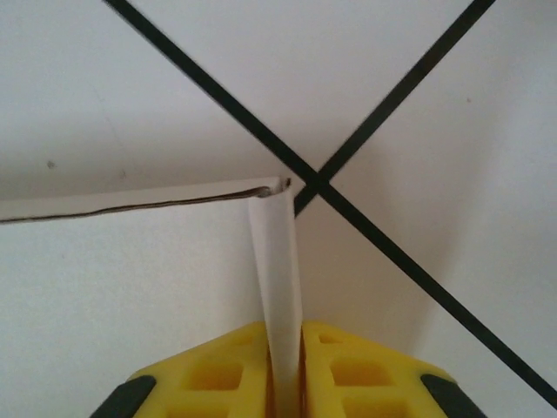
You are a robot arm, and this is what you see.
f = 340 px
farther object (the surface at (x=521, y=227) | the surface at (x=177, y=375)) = the surface at (x=521, y=227)
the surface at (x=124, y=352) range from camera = 9.8 cm
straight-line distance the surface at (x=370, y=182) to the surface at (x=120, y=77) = 6.8 cm
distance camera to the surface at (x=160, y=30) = 8.3 cm
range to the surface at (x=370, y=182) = 8.8 cm
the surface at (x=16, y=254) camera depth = 9.4 cm
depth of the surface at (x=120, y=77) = 8.5 cm
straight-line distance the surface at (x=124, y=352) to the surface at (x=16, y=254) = 4.0 cm
